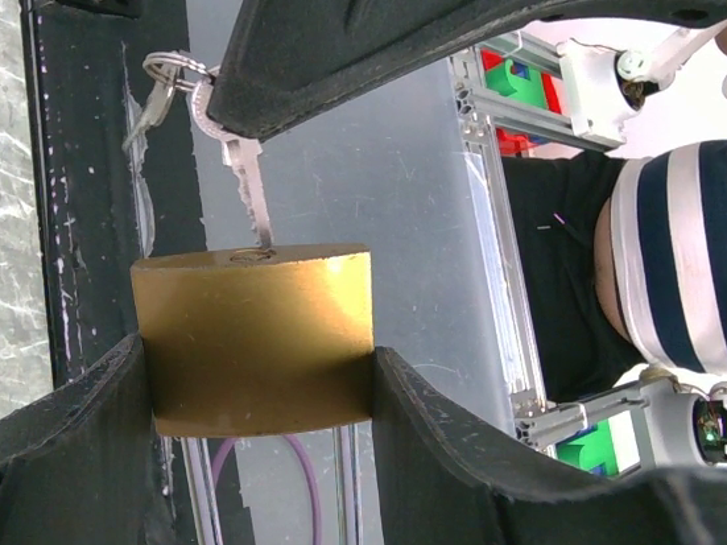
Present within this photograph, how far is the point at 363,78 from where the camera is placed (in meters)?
0.124

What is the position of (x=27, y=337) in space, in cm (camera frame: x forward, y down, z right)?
(34.6, 4.2, -21.9)

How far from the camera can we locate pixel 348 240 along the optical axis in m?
0.565

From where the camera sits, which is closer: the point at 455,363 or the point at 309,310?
the point at 309,310

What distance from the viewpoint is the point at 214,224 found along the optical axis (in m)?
0.459

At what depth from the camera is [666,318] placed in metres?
0.916

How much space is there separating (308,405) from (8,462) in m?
0.077

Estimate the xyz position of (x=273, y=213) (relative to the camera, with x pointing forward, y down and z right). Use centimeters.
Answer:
(50.6, -5.3, -8.1)

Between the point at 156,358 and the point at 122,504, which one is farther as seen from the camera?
the point at 156,358

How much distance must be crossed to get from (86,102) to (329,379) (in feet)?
1.200

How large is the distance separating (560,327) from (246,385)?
86.5cm

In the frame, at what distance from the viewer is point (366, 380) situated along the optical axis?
141 mm

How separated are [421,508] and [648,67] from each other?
967mm

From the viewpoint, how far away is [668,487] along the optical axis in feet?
0.126

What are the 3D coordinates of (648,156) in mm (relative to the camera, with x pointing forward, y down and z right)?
(1015, -193, 471)

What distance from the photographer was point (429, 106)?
70.7cm

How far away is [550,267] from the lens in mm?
949

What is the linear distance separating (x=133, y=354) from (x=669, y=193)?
95.3 centimetres

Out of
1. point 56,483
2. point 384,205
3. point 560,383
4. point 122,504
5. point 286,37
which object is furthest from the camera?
point 560,383

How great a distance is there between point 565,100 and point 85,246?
0.809 meters

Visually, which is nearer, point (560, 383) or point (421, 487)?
point (421, 487)

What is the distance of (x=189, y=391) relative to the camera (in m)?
0.132

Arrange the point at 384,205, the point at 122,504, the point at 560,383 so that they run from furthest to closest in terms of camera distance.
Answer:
the point at 560,383
the point at 384,205
the point at 122,504
